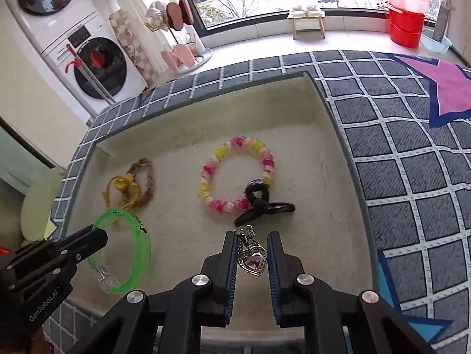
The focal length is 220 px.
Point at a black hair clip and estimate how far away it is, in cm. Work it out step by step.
Pixel: (261, 207)
Opposite edges: (255, 179), (264, 214)
Size in pixels = sqrt((264 - 255)^2 + (214 - 179)^2) = 36 px
Physical size: about 2.5 cm
Depth = focal length * physical size / size in pixels = 220 * 2.5 / 36 = 15.3 cm
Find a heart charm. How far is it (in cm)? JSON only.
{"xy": [251, 259], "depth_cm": 12.4}
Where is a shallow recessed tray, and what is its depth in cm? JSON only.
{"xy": [286, 112], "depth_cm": 19.9}
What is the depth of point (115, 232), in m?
0.188
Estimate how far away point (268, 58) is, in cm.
26.8
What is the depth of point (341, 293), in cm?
7.0
